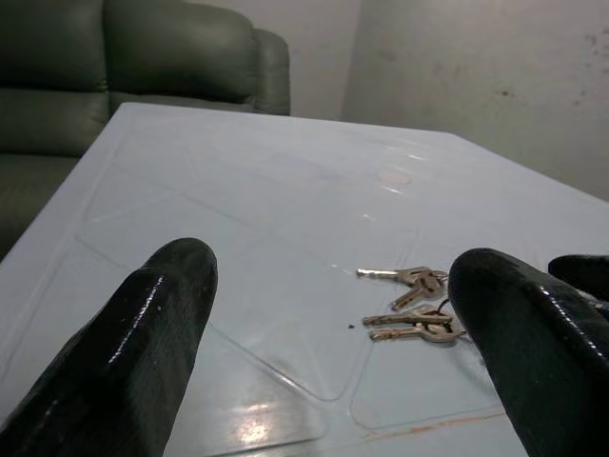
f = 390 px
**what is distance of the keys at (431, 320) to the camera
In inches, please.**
9.4in

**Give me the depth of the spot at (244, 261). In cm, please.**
27.7cm

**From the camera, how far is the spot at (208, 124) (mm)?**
685mm

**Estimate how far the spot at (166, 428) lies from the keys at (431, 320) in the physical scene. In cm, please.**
19.5cm

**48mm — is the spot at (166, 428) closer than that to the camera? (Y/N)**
N

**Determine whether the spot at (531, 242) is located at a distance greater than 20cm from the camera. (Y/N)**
Y

